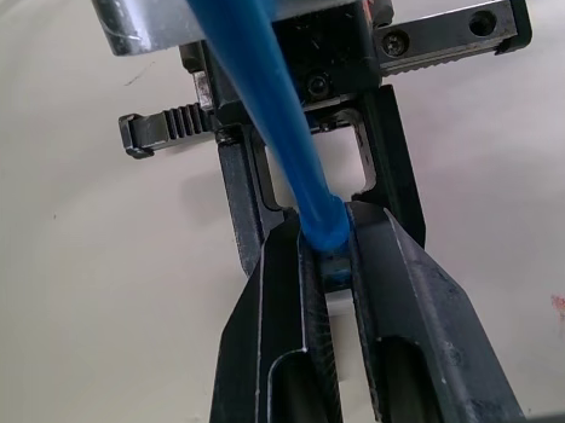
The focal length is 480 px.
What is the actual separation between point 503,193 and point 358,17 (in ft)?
0.246

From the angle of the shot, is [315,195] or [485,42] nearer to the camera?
[315,195]

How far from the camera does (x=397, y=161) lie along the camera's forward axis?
117 millimetres

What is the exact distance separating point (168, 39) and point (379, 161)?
0.065 meters

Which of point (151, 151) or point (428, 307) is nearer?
point (428, 307)

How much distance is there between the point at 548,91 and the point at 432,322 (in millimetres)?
122

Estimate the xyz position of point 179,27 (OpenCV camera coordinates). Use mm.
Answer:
(-14, -25, 65)

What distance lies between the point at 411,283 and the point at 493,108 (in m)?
0.104

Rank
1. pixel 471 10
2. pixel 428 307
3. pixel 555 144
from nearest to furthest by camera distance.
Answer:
pixel 428 307 → pixel 471 10 → pixel 555 144

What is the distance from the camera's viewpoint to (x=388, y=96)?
0.383 ft

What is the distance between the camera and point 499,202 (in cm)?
14.2

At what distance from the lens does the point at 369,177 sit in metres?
0.126

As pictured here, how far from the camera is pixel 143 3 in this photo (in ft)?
0.209

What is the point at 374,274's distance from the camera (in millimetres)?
71

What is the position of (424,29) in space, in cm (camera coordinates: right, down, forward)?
(3.4, -4.3, 11.2)

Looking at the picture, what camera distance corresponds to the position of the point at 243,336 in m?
0.069

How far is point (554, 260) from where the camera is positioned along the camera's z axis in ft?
0.448
